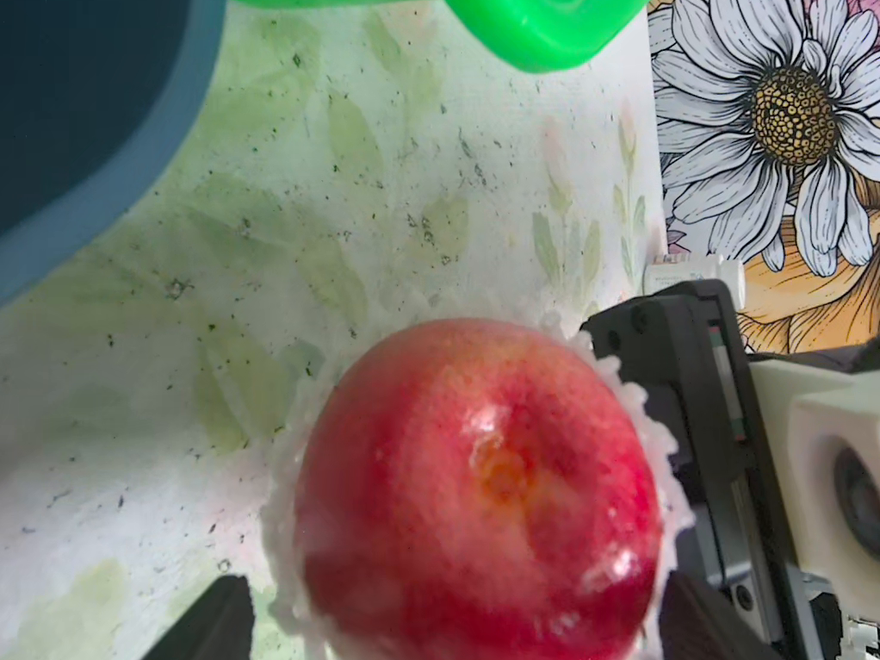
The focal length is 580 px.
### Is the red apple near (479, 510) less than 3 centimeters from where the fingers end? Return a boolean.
true

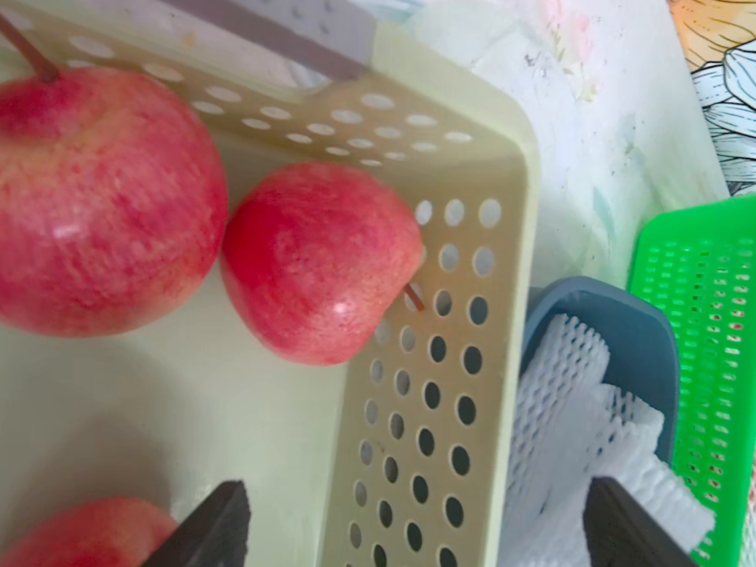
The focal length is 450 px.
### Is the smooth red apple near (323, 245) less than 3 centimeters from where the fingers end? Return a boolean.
false

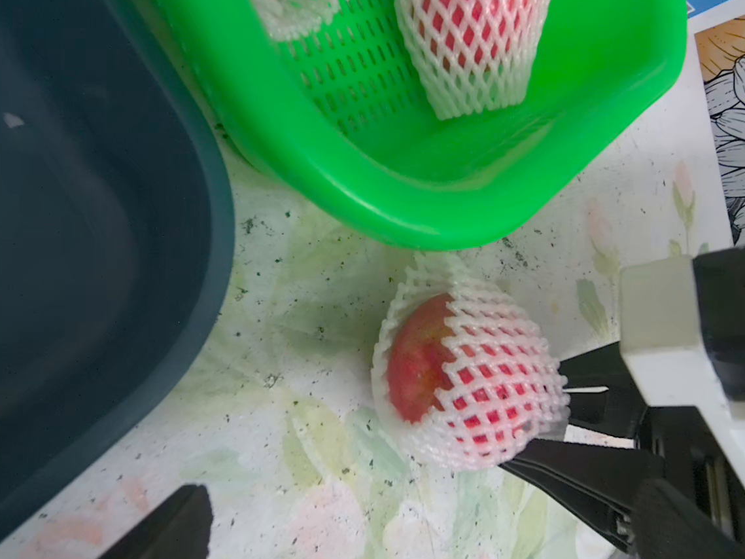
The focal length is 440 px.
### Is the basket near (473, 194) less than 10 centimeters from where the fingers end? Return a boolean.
true

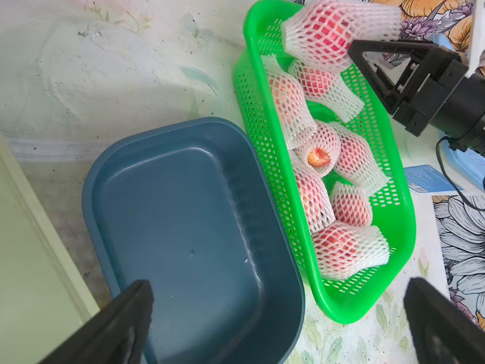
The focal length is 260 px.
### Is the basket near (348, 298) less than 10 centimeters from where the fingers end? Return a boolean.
false

